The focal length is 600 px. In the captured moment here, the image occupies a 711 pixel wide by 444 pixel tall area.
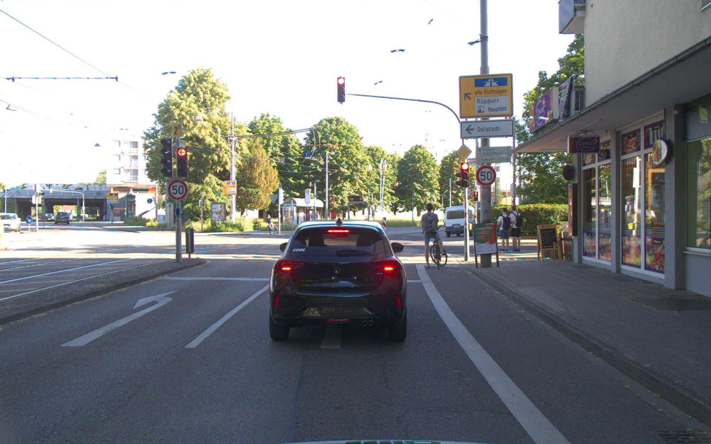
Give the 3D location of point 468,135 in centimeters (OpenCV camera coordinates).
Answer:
(314, -232, 1756)

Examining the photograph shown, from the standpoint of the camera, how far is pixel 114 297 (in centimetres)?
1092

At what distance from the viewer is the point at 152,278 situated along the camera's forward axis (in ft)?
45.0

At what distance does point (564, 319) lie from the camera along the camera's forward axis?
27.1 ft

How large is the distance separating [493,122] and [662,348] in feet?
38.5

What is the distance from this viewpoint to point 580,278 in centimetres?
1281

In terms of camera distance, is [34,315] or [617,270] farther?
[617,270]

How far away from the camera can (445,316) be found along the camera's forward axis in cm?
909

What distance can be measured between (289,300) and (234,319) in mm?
1993

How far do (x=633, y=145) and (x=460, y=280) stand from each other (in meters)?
4.79

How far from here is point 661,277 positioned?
38.2 feet

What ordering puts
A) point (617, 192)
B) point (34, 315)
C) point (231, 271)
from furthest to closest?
point (231, 271)
point (617, 192)
point (34, 315)

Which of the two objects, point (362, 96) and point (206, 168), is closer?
point (362, 96)

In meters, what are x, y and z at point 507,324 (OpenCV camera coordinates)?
(2.09, 1.44, 8.52)

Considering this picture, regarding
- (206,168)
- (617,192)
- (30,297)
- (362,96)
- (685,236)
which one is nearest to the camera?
(30,297)

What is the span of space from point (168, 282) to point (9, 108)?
2632 cm

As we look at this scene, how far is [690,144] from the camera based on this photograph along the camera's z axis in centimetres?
1059

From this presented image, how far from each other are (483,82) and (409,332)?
1161 cm

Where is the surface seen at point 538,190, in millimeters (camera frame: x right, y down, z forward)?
(12874, -1930, 43316)

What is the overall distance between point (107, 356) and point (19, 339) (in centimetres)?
169

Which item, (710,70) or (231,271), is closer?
(710,70)

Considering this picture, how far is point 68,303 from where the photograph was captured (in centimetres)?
977

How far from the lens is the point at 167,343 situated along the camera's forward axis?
23.0ft
